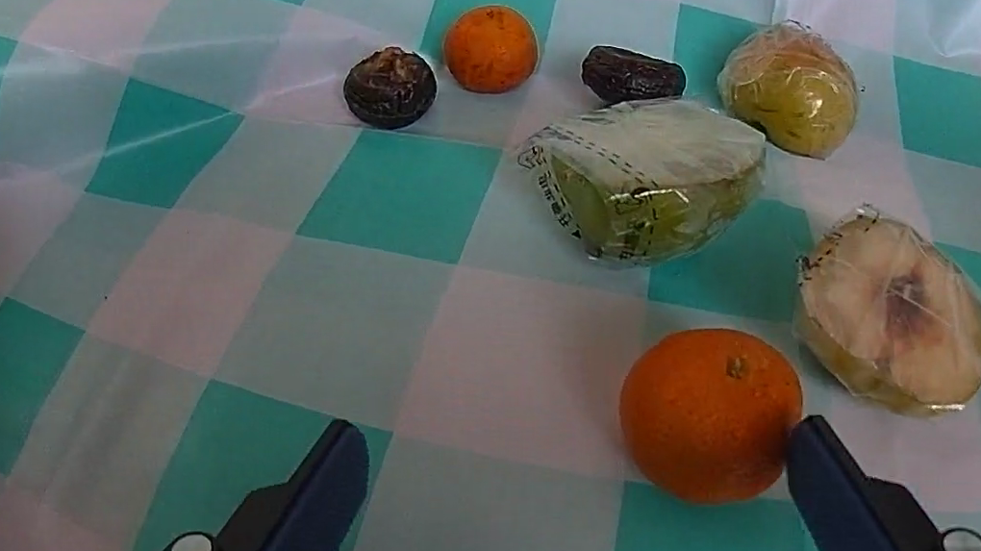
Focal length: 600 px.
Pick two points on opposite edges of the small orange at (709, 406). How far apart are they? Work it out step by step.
Physical size ~ 3.9 cm
Endpoints: (678, 495), (736, 331)
Apparent size = sqrt((736 - 678)**2 + (495 - 331)**2) = 174 px
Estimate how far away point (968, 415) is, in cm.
15.7
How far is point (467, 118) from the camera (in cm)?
22.9
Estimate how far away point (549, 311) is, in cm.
17.1
